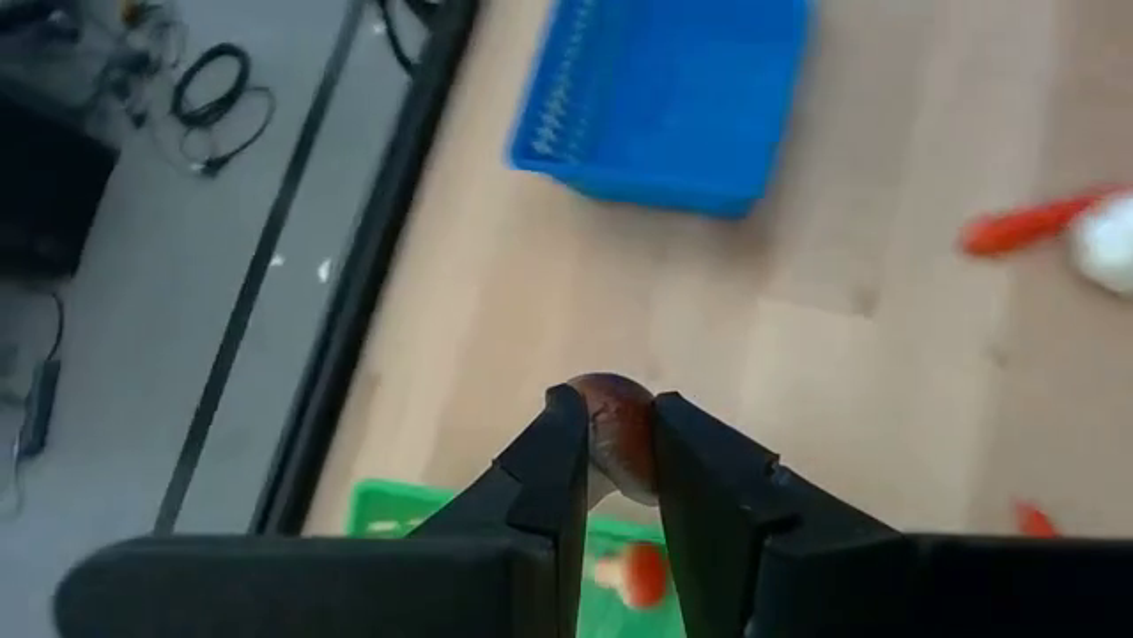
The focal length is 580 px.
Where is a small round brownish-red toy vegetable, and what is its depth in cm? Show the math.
Position in the image: (609, 422)
Endpoints: (609, 373), (616, 492)
Size in the image = √((616 − 609)² + (492 − 373)²) = 119 px
Physical size ≈ 2.2 cm
Depth = focal length × physical size / size in the image = 580 × 2.2 / 119 = 10.7 cm
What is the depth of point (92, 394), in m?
1.651
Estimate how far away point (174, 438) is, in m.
1.504
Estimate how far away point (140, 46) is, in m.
1.984
